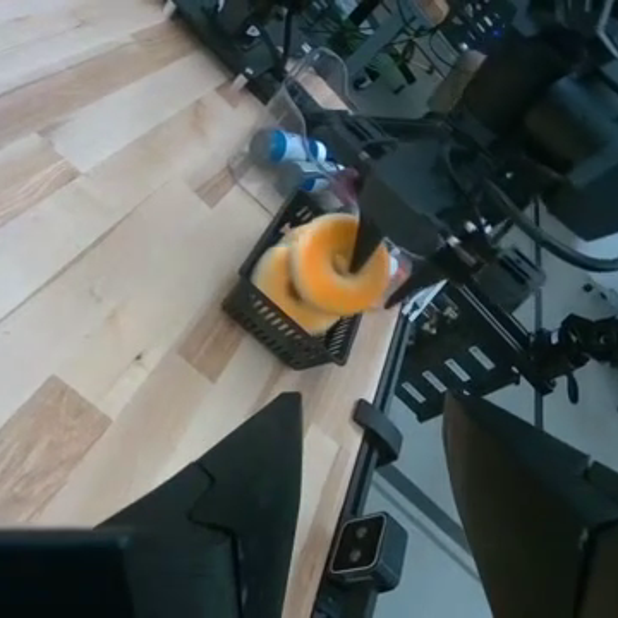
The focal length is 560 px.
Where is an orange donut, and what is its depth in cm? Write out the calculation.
Position in the image: (344, 292)
Edges: (340, 213), (340, 313)
Span in the image = 313 − 213 = 100 px
Physical span ≈ 7.9 cm
Distance = focal length × physical span / span in the image = 560 × 7.9 / 100 = 44.2 cm
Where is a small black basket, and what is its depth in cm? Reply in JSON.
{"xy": [304, 351], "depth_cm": 45.4}
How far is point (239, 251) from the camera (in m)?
0.508
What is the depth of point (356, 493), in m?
0.463
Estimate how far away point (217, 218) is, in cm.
51.0
